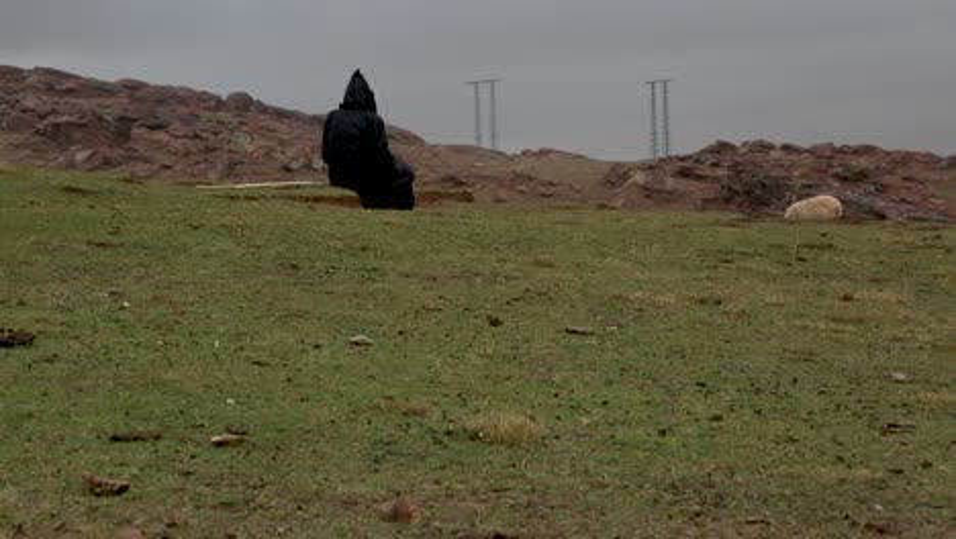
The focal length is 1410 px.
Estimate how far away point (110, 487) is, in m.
5.271
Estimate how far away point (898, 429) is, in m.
7.131
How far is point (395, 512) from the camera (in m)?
5.137
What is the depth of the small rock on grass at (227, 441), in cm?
611.7
